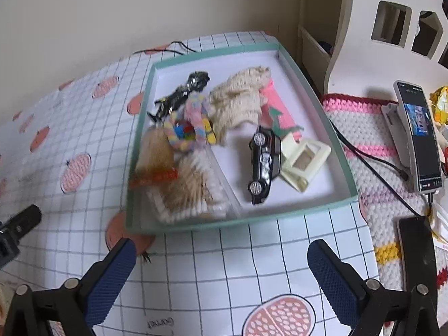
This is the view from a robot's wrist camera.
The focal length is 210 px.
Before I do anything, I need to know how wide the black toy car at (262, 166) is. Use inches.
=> 1 inch
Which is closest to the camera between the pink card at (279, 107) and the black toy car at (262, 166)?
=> the black toy car
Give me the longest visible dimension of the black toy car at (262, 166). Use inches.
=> 3 inches
